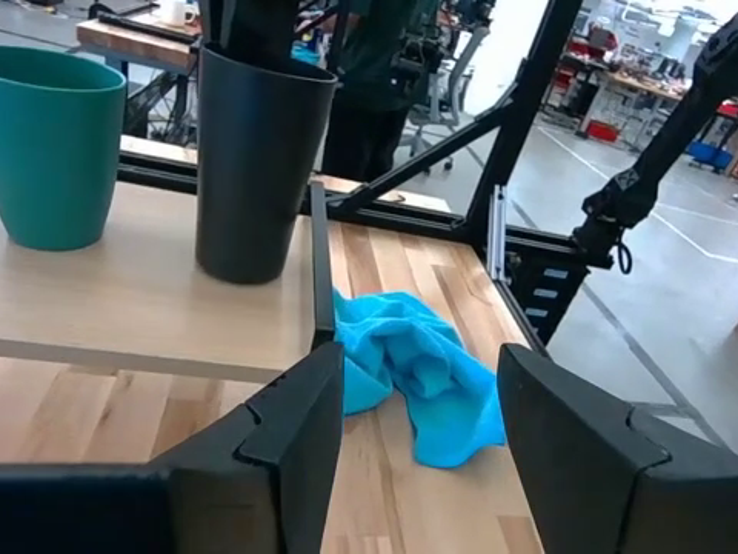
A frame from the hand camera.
depth of point (277, 413) -> 72 millimetres
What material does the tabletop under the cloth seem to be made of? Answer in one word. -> Wood
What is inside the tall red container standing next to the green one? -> The tall container is black, not red.
Work out which of point (609, 56) and the shelf board at (105, 316) is closer to the camera. -> The shelf board at (105, 316)
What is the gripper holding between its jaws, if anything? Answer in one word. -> Nothing
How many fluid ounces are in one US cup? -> 8 fluid ounces
I need the actual distance from the shelf board at (105, 316) to point (688, 194), not the on-screen one. -> 6111 millimetres
Which is farther out, point (688, 194) or point (505, 334)? -> Point (688, 194)
